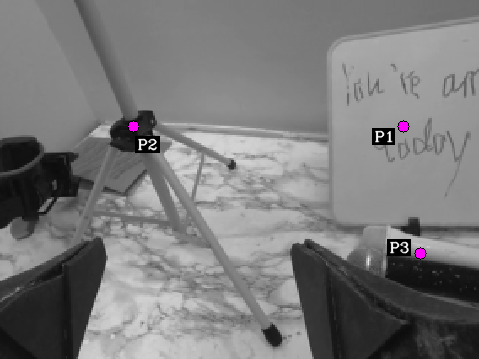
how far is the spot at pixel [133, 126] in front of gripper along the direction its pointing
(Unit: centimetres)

about 24.5 centimeters

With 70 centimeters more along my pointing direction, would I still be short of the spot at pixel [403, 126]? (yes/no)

no

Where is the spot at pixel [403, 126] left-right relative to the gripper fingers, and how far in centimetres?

right 28.2 centimeters

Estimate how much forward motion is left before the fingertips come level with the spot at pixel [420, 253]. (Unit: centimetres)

about 14.9 centimeters

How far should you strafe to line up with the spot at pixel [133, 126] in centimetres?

left 8.6 centimeters

